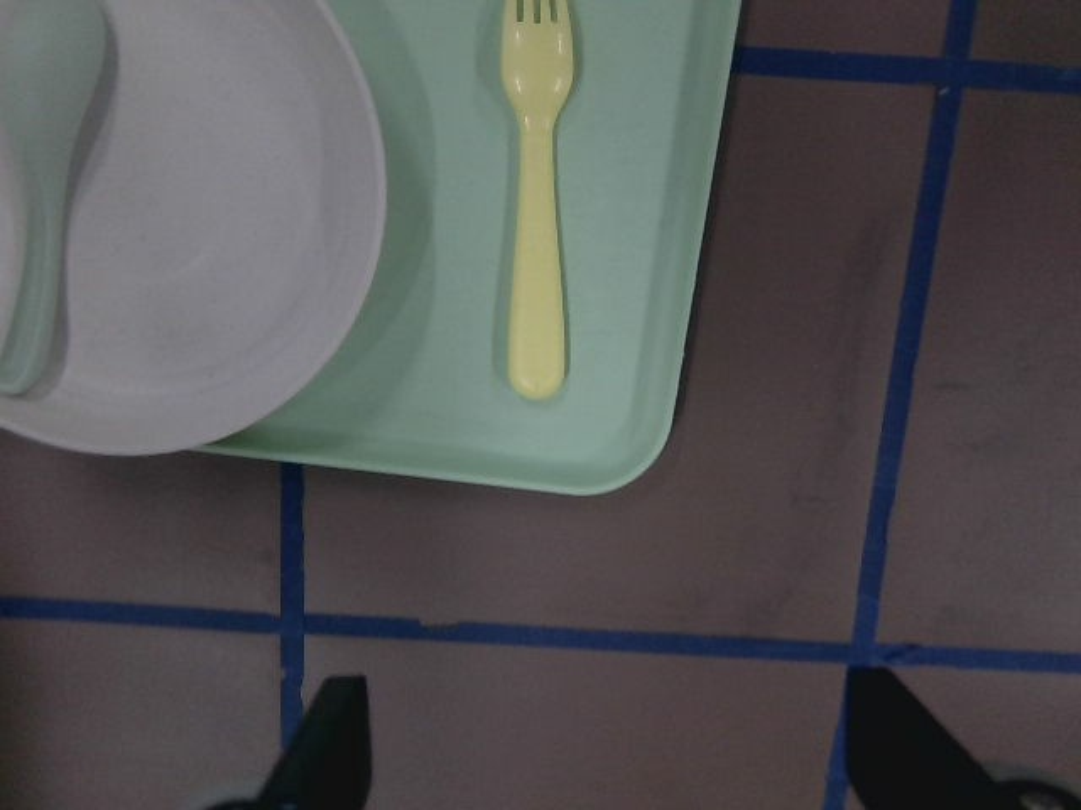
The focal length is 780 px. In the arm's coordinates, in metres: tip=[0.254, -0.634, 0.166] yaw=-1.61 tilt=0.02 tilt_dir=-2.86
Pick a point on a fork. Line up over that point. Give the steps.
Fork: pixel (537, 46)
Spot straight below the gripper: (574, 501)
Error right in the picture ≈ -0.011 m
Error up in the picture ≈ 0.171 m
Picture right, in the arm's axes = (cos(yaw), sin(yaw)) = (cos(-1.61), sin(-1.61)) = (-0.039, -0.999)
Picture up, in the arm's axes = (-sin(yaw), cos(yaw)) = (0.999, -0.039)
Move = error right * picture right + error up * picture up = -0.011 * (-0.039, -0.999) + 0.171 * (0.999, -0.039) = (0.171, 0.004) m
New position = tip + move = (0.254, -0.634) + (0.171, 0.004) = (0.425, -0.630) m
Distance to move = sqrt(0.171^2 + 0.004^2) = 0.171 m
Lined up before moving (within 0.02 m)? 0.171 >= 0.02, so no
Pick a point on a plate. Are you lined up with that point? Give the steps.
Plate: pixel (230, 201)
Spot straight below the gripper: (574, 501)
Error right in the picture ≈ -0.127 m
Error up in the picture ≈ 0.121 m
Picture right, in the arm's axes = (cos(yaw), sin(yaw)) = (cos(-1.61), sin(-1.61)) = (-0.039, -0.999)
Picture up, in the arm's axes = (-sin(yaw), cos(yaw)) = (0.999, -0.039)
Move = error right * picture right + error up * picture up = -0.127 * (-0.039, -0.999) + 0.121 * (0.999, -0.039) = (0.126, 0.122) m
New position = tip + move = (0.254, -0.634) + (0.126, 0.122) = (0.380, -0.512) m
Distance to move = sqrt(0.126^2 + 0.122^2) = 0.175 m
Lined up (within 0.02 m)? 0.175 >= 0.02, so no
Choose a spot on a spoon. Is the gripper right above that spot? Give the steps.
Spoon: pixel (51, 37)
Spot straight below the gripper: (574, 501)
Error right in the picture ≈ -0.180 m
Error up in the picture ≈ 0.176 m
Picture right, in the arm's axes = (cos(yaw), sin(yaw)) = (cos(-1.61), sin(-1.61)) = (-0.039, -0.999)
Picture up, in the arm's axes = (-sin(yaw), cos(yaw)) = (0.999, -0.039)
Move = error right * picture right + error up * picture up = -0.180 * (-0.039, -0.999) + 0.176 * (0.999, -0.039) = (0.183, 0.173) m
New position = tip + move = (0.254, -0.634) + (0.183, 0.173) = (0.437, -0.461) m
Distance to move = sqrt(0.183^2 + 0.173^2) = 0.252 m
Lined up (within 0.02 m)? 0.252 >= 0.02, so no
